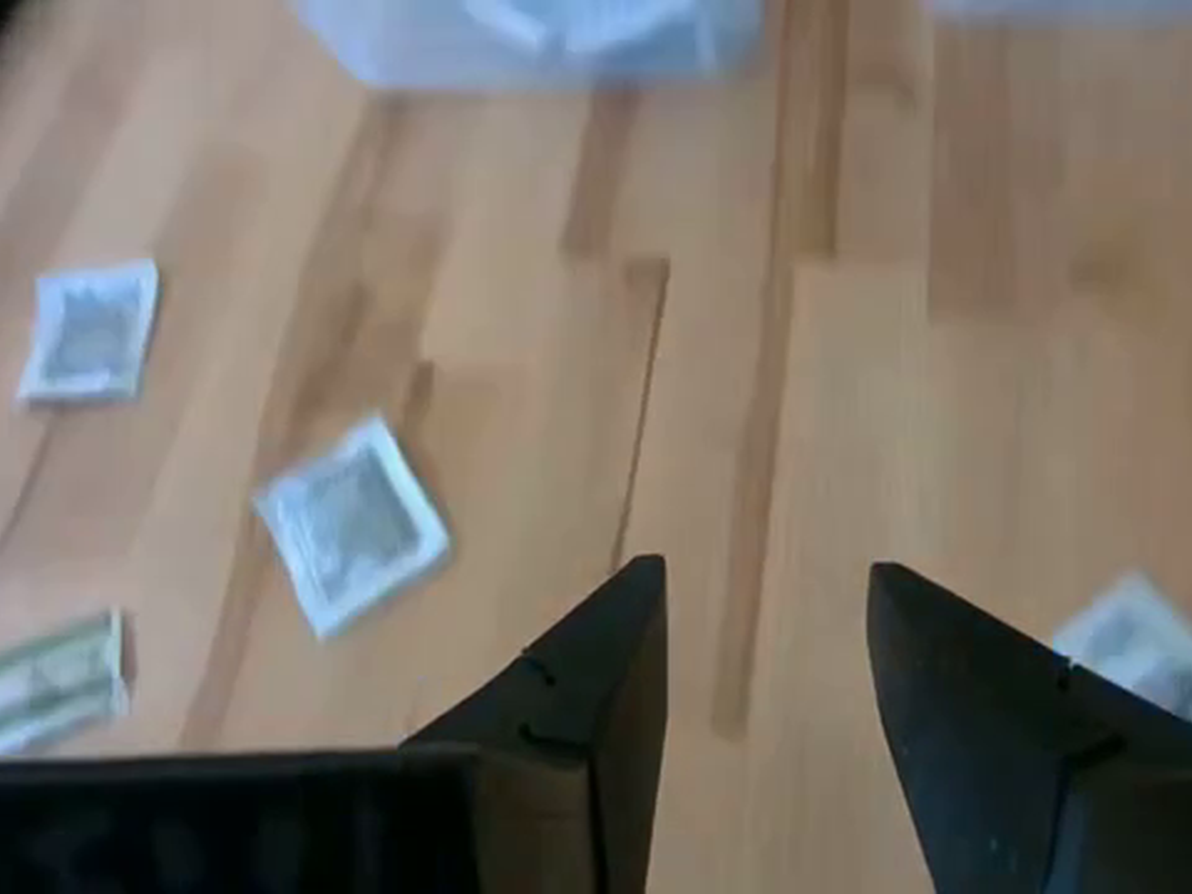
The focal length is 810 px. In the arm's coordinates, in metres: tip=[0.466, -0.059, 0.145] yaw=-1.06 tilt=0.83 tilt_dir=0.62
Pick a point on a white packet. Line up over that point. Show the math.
White packet: pixel (1128, 636)
Spot straight below the gripper: (798, 731)
Error right in the image ≈ 0.090 m
Error up in the image ≈ 0.021 m
Image right, in the arm's axes = (cos(yaw), sin(yaw)) = (cos(-1.06), sin(-1.06)) = (0.489, -0.872)
Image up, in the arm's axes = (-sin(yaw), cos(yaw)) = (0.872, 0.489)
Move = error right × image right + error up × image up = 0.090 × (0.489, -0.872) + 0.021 × (0.872, 0.489) = (0.062, -0.068) m
Target = tip + move = (0.466, -0.059) + (0.062, -0.068) = (0.528, -0.127) m
Distance to move = √(0.062² + (-0.068)²) = 0.092 m
Already lined up (within 0.02 m)? 0.092 ≥ 0.02, so no
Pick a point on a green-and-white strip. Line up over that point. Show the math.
Green-and-white strip: pixel (45, 691)
Spot straight below the gripper: (798, 731)
Error right in the image ≈ -0.243 m
Error up in the image ≈ 0.017 m
Image right, in the arm's axes = (cos(yaw), sin(yaw)) = (cos(-1.06), sin(-1.06)) = (0.489, -0.872)
Image up, in the arm's axes = (-sin(yaw), cos(yaw)) = (0.872, 0.489)
Move = error right × image right + error up × image up = -0.243 × (0.489, -0.872) + 0.017 × (0.872, 0.489) = (-0.104, 0.220) m
Target = tip + move = (0.466, -0.059) + (-0.104, 0.220) = (0.362, 0.161) m
Distance to move = √((-0.104)² + 0.220²) = 0.243 m
Already lined up (within 0.02 m)? 0.243 ≥ 0.02, so no
